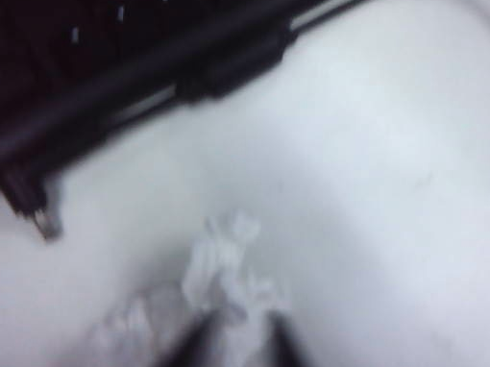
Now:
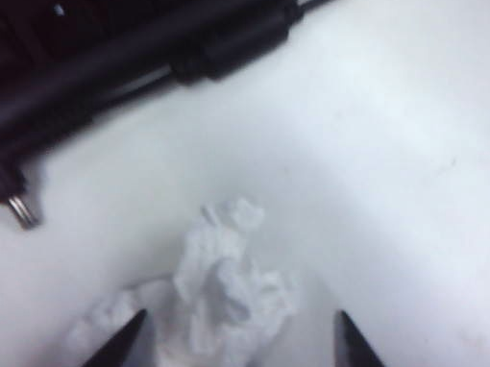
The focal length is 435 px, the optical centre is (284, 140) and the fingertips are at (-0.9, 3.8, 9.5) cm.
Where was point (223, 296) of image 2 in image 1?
[224, 301]
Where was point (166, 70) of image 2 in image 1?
[172, 91]
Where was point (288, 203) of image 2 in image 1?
[282, 215]
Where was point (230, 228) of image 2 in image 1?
[230, 240]
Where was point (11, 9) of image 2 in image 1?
[30, 33]
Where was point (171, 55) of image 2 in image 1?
[176, 77]
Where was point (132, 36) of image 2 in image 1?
[140, 60]
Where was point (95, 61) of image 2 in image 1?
[108, 83]
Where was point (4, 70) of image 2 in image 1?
[25, 93]
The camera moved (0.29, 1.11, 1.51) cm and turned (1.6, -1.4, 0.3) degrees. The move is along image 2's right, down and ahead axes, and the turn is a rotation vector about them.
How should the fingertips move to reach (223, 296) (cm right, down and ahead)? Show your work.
Match in image 1: (224, 301)
Lens distortion: small
With the camera's turn undone = (224, 301) rotated by (-1.6, 1.4, -0.3) degrees = (235, 315)
Shift in y = 315 - 296 = 19 px
Pixels from centre = 315 - 140 = 175 px
Depth = (focal length · move down - pixels from centre · move ahead) / shift = (435 · 1.11 - 175 · 1.51) / 19 = (482.85 - 264.25) / 19 = 218.6 / 19 = 11.5 cm
Right of the camera = (x - centre x) · depth / focal length = (223 - 284) · 11.5 / 435 = -1.6 cm
Down from the camera = (y - centre y) · depth / focal length = (296 - 140) · 11.5 / 435 = 4.1 cm
From the fingertips = (right, down, depth) - fingertips = (-1.6, 4.1, 11.5) - (-0.9, 3.8, 9.5) = (-0.7, 0.3, 2.0) cm
Would the fingertips close on that exact spot? no
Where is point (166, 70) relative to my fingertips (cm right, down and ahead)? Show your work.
Match in image 1: (172, 91)
Lens distortion: small
With the camera's turn undone = (172, 91) rotated by (-1.6, 1.4, -0.3) degrees = (183, 104)
Shift in y = 104 - 70 = 34 px
Pixels from centre = 104 - 140 = -36 px
Depth = (focal length · move down - pixels from centre · move ahead) / shift = (435 · 1.11 - (-36) · 1.51) / 34 = (482.85 - (-54.36)) / 34 = 537.21 / 34 = 15.8 cm
Right of the camera = (x - centre x) · depth / focal length = (166 - 284) · 15.8 / 435 = -4.3 cm
Down from the camera = (y - centre y) · depth / focal length = (70 - 140) · 15.8 / 435 = -2.5 cm
From the fingertips = (right, down, depth) - fingertips = (-4.3, -2.5, 15.8) - (-0.9, 3.8, 9.5) = (-3.4, -6.3, 6.3) cm
Would the fingertips close on that exact spot? no
